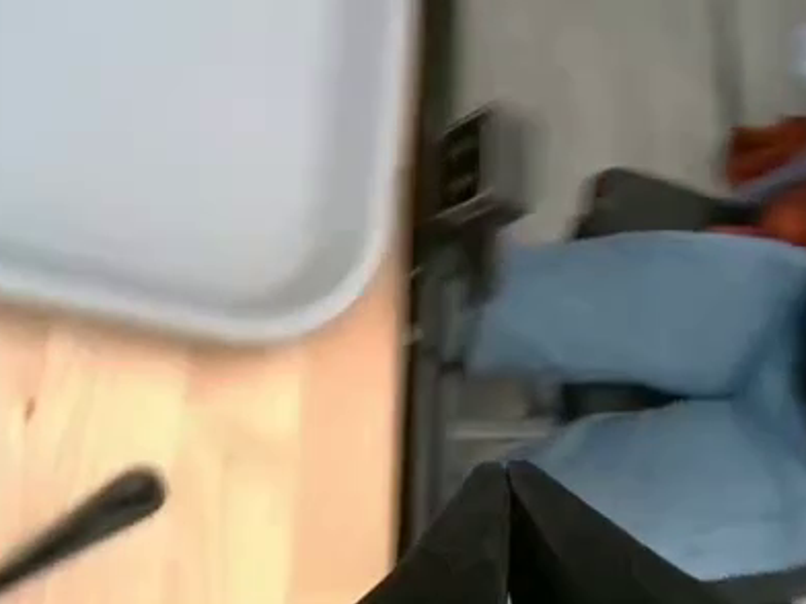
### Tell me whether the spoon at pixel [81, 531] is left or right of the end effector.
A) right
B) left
B) left

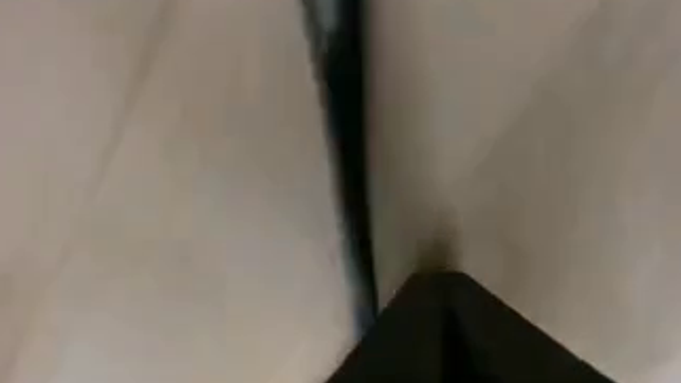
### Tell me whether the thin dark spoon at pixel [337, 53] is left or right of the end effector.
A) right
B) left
B) left

